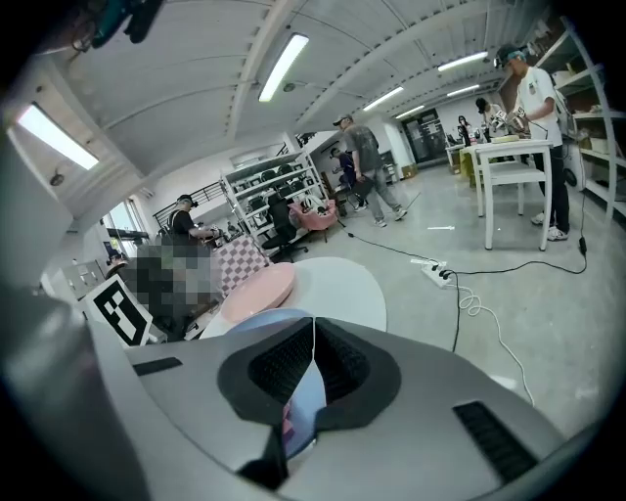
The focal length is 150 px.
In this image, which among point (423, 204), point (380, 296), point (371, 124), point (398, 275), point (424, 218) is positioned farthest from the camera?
point (371, 124)

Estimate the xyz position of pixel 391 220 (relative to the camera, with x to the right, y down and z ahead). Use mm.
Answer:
(1204, -385, 2155)

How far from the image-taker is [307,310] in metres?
0.293

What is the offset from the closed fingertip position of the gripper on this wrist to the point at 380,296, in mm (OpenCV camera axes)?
(123, 38, 137)

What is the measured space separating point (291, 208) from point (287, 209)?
38.8cm

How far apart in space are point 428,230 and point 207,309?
10.982ft

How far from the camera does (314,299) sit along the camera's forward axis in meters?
0.313

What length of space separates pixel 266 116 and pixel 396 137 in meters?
4.674

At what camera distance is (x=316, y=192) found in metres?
3.681

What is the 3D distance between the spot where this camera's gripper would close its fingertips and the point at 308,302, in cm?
22.0

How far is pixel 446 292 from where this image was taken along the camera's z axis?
766mm

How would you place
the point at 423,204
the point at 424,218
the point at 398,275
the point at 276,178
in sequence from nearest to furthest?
the point at 398,275 < the point at 424,218 < the point at 423,204 < the point at 276,178

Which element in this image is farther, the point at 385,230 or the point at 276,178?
the point at 276,178

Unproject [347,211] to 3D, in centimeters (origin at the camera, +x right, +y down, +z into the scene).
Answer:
(86.8, -88.5, 381.9)

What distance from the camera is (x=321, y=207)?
103.72 inches

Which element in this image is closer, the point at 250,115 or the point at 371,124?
the point at 250,115

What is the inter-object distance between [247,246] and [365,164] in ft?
6.069

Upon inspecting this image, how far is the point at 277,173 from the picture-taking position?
2.981 meters

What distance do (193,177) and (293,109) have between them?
5.945 metres

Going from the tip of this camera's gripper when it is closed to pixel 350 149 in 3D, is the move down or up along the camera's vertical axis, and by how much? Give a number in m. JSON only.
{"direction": "up", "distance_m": 1.352}

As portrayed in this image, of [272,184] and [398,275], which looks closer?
[398,275]

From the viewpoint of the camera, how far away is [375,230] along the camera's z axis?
210.9 cm

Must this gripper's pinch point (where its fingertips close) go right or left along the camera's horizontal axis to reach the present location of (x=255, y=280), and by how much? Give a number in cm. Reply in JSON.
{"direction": "left", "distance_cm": 20.7}

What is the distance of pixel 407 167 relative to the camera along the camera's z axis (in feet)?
14.865

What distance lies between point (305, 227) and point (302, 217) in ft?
0.659

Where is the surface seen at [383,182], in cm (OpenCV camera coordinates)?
(99.0, -90.1, 192.3)

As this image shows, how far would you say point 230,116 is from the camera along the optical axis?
80.17 inches
